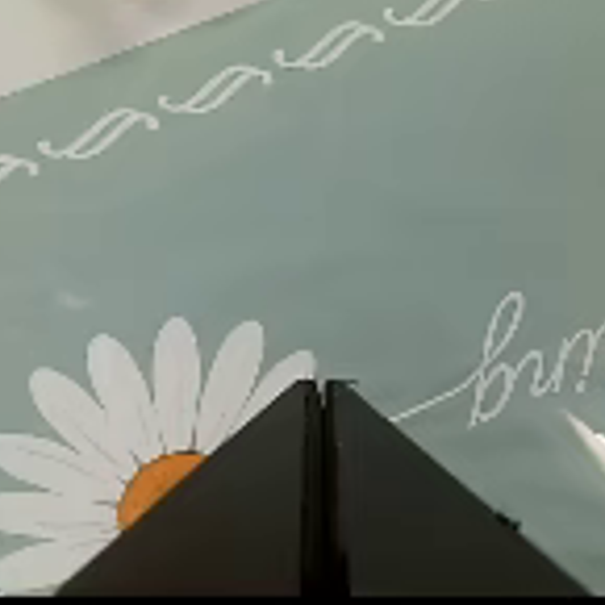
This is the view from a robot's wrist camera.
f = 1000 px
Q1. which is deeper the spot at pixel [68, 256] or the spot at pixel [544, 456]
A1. spot at pixel [544, 456]

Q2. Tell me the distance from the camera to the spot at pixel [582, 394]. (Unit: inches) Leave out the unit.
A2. 13

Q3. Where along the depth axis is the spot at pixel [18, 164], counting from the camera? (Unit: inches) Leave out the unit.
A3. 11

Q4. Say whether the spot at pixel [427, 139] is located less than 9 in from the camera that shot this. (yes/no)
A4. No

